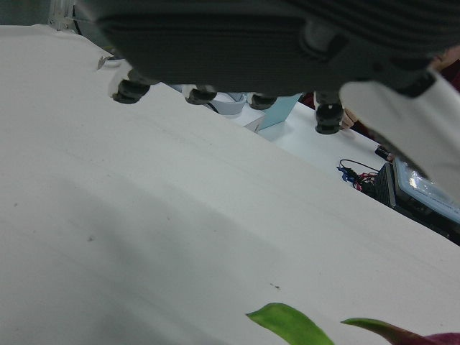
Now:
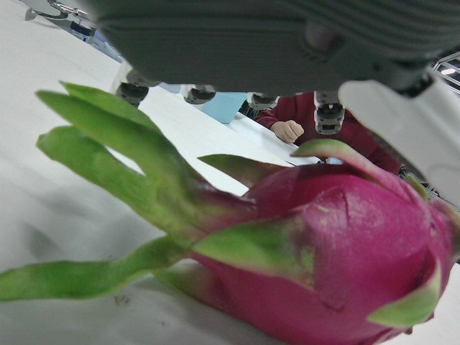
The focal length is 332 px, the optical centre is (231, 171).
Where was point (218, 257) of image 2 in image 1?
out of view
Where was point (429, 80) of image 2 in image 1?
on the gripper
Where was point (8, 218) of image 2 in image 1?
out of view
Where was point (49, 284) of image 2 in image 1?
out of view
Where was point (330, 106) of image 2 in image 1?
on the gripper
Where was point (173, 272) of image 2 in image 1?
out of view
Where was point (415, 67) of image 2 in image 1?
on the gripper
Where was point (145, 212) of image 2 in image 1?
out of view
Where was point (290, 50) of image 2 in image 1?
on the gripper
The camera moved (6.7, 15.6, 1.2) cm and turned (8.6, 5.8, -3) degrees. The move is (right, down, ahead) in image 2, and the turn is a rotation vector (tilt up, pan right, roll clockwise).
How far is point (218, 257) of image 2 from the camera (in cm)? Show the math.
In image 1: out of view, so can't triangulate
Depth ≈ 11.6 cm
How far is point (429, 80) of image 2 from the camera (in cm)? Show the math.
In image 1: it moves with the camera, so can't triangulate
Depth ≈ 8.0 cm
